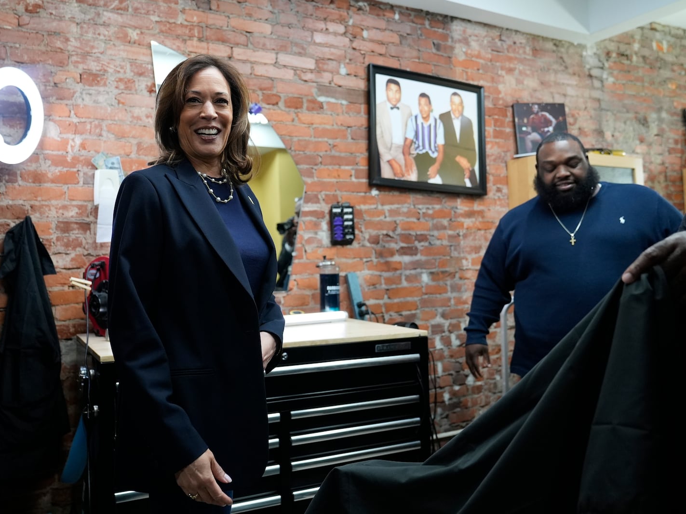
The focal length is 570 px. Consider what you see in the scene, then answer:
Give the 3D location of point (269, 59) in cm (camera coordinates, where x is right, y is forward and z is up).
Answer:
(-44, 347, 119)

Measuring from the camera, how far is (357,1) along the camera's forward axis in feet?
12.2

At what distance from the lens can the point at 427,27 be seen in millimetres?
3950

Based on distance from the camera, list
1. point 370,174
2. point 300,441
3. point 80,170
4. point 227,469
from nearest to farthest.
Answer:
point 227,469, point 300,441, point 80,170, point 370,174

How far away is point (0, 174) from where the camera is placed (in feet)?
9.27

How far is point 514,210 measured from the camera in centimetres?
294

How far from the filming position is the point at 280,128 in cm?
349

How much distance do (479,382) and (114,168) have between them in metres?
2.77

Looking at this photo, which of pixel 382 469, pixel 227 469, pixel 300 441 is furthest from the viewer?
pixel 300 441

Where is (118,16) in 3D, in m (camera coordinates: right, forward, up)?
(-1.20, 3.10, 1.29)

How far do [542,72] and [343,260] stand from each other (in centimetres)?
223

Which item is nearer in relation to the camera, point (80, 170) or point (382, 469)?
point (382, 469)

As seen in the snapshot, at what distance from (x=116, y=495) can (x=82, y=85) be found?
204 centimetres

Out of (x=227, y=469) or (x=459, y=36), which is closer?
(x=227, y=469)

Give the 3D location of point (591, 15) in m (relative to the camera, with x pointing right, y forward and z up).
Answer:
(1.89, 4.31, 1.84)

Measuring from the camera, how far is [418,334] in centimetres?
281

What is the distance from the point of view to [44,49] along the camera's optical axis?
2.94 metres

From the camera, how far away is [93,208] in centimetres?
302

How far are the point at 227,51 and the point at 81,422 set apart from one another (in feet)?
7.04

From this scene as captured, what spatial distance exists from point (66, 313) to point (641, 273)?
2.84 meters

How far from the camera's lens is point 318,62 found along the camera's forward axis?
142 inches

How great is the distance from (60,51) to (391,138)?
196 cm
